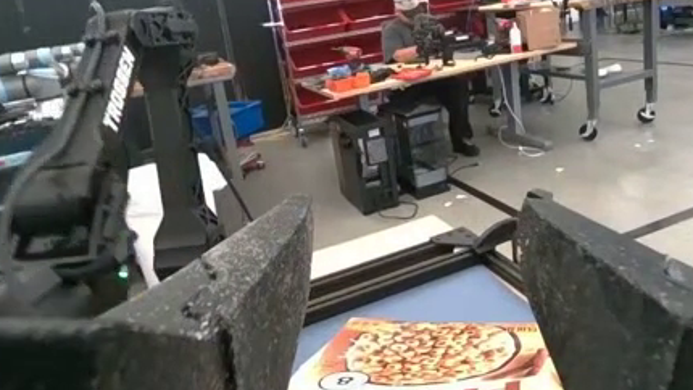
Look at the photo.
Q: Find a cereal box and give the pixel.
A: [432, 371]
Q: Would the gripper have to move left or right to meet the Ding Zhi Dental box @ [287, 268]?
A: no Ding Zhi Dental box in view
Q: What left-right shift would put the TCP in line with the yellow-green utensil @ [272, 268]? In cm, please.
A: not in this picture
